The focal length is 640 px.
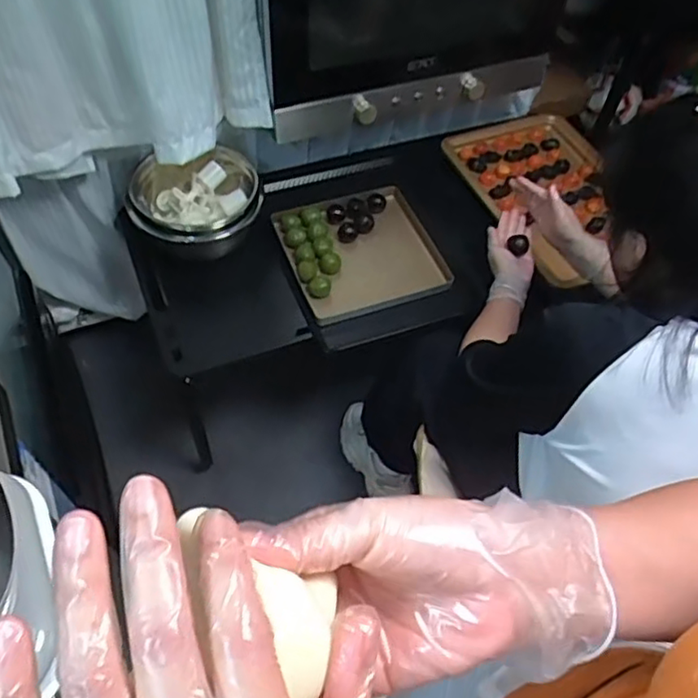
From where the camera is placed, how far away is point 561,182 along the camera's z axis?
1.507 meters

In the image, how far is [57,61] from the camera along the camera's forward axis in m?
1.069

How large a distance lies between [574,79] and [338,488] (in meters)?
1.572

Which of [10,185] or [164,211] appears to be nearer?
[10,185]

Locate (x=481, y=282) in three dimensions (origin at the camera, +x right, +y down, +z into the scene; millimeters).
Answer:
(268, -134, 1294)

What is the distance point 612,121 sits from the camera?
2079 millimetres

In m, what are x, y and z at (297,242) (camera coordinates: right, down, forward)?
(-0.108, -0.223, 1.338)

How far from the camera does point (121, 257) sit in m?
1.526

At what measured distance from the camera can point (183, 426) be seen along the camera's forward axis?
5.245 ft

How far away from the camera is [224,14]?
1.142 m

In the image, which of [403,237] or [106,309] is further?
[106,309]

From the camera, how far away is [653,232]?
707 millimetres

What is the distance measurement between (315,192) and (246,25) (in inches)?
16.22

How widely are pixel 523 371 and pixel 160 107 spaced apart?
80.7 centimetres

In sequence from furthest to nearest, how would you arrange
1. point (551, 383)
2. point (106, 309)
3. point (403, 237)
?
point (106, 309)
point (403, 237)
point (551, 383)

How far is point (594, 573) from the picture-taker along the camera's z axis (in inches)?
10.05

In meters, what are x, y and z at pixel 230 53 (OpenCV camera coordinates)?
(-0.220, -0.550, 1.186)

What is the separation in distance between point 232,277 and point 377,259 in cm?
31.0

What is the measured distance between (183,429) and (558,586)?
1.441 metres

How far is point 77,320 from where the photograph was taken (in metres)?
1.615

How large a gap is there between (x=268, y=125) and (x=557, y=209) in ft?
1.959

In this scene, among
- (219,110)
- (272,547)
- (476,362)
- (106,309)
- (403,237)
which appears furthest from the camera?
(106,309)

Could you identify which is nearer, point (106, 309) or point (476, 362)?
point (476, 362)
